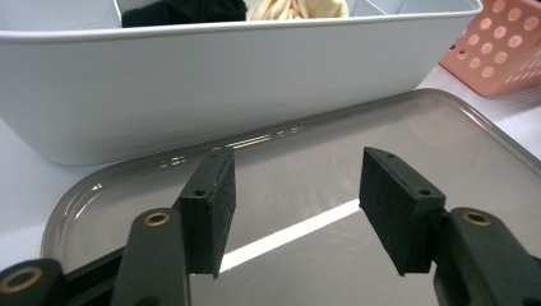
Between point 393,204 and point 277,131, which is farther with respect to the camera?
point 277,131

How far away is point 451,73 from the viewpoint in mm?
293

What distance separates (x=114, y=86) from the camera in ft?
0.363

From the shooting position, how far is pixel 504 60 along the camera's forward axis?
0.810ft

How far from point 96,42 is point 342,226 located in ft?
0.456

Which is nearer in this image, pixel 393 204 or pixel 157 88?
pixel 393 204

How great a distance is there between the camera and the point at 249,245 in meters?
0.136

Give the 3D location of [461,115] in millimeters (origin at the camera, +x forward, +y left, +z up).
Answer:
(243, -168, 34)

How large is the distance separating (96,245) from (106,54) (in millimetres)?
82

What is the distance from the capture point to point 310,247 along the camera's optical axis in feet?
0.463

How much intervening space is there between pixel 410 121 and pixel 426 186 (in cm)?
17.0

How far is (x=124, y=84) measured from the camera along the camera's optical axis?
11.2cm

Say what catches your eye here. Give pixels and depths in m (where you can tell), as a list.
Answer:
- cream sock (300, 7)
- white divided organizer (223, 82): 0.135 m
- black sock (185, 12)

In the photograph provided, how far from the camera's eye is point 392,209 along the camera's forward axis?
0.080 meters

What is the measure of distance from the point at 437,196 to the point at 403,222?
0.011 meters

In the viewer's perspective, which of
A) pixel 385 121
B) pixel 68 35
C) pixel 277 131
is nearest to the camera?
pixel 68 35

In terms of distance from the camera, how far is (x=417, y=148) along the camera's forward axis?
0.675ft

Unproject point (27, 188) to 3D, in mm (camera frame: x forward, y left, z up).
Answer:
(133, 118, -17)
